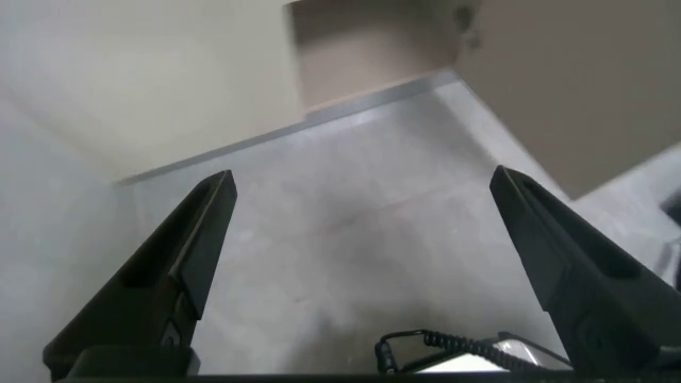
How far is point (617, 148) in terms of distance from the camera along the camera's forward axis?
0.537m

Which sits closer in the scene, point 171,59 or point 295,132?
point 171,59

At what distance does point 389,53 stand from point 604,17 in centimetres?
45.7

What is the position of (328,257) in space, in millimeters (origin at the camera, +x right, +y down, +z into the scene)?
(-25, 142, 789)

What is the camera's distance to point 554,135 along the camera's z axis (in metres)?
0.636

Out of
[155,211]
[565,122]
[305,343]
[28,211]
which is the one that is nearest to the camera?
[28,211]

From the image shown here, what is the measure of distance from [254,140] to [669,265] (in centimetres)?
104.9

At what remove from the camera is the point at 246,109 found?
684 millimetres

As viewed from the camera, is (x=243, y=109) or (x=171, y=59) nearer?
(x=171, y=59)

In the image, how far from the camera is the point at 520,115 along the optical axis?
0.690 m

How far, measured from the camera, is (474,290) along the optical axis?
0.768 m

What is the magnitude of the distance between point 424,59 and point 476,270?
0.524 m

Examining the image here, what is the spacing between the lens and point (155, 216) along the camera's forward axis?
82.7 cm

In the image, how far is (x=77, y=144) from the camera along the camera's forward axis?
0.607 meters

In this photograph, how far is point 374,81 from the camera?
0.819 meters

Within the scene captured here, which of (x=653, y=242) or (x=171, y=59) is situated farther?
(x=653, y=242)

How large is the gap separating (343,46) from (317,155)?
0.278 meters

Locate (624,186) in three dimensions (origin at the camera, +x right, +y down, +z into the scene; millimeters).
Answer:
(716, -24, 844)

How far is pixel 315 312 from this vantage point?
2.455 ft

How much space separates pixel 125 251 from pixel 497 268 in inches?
32.26

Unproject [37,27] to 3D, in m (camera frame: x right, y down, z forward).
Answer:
(-0.372, -0.209, 0.414)

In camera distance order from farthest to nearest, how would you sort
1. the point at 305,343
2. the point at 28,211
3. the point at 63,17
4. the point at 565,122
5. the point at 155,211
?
the point at 155,211 > the point at 305,343 > the point at 565,122 > the point at 28,211 > the point at 63,17

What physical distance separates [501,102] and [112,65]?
0.715m
